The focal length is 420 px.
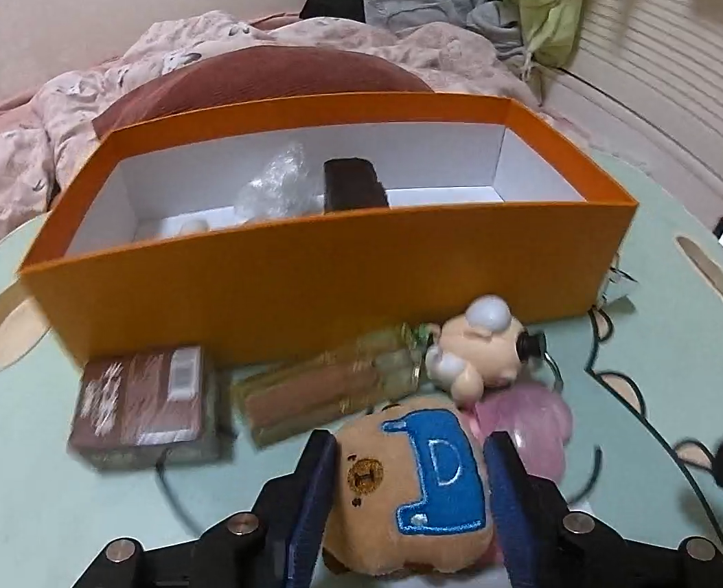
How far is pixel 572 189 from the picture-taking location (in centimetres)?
18.8

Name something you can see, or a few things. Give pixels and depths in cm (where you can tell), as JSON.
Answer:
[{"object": "small pale figurine keychain", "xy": [485, 350], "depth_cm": 14.2}, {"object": "dark block", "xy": [351, 185], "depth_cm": 19.3}, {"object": "brown carton", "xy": [149, 405], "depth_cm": 13.0}, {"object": "orange box", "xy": [341, 268], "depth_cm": 13.7}, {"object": "pink translucent toy", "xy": [530, 429], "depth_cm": 13.2}, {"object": "clear-wrapped brown packet", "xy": [334, 385]}]

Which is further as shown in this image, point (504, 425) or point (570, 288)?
point (570, 288)

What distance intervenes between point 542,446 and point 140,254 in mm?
146

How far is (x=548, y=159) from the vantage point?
0.670 feet

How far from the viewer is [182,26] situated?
27.06 inches

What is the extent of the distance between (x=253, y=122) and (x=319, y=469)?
0.621ft

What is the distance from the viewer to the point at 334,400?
0.143 m

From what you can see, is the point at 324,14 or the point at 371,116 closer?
the point at 371,116

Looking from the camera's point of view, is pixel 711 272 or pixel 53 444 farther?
pixel 711 272

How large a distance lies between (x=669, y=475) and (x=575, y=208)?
11.5cm

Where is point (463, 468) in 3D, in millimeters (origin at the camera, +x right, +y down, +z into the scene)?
(27, 47, 104)

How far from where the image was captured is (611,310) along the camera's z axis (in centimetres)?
19.4

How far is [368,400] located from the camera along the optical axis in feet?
0.494

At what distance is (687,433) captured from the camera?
0.139 metres

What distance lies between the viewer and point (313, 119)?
222 millimetres

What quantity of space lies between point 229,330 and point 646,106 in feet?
2.851

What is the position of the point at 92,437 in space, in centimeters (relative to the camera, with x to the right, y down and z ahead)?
(-9.6, 4.7, 12.0)
